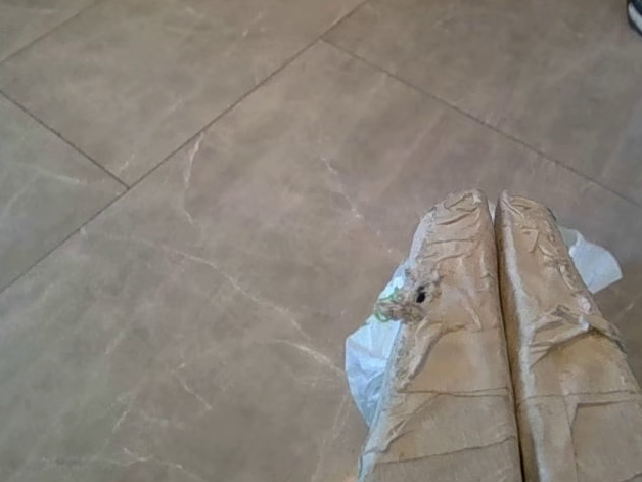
How far does the point at (x=158, y=51) lie from the point of view of this shot? Report lengths in millimetres. 1211
How much deeper does the point at (x=383, y=26) sit in the image than the point at (x=4, y=404)? Report lengths in millimetres. 301
Between the point at (x=312, y=428) and the point at (x=4, y=404), how far is it? Report lengths in millimetres. 376
Which is at less depth: the point at (x=395, y=195) or the point at (x=317, y=385)? point at (x=317, y=385)
Less than 300 mm from the camera: is that where the point at (x=312, y=428) is? no
How far is the point at (x=272, y=415) from me, looking through this camera? Report lengths in millimetres. 790
Please determine how far apart the point at (x=383, y=26) and the point at (x=395, y=195) are. Report lengths in millimetres. 381
how far away is the point at (x=272, y=415) from the point at (x=158, y=51)
Report lengths in millimetres. 711
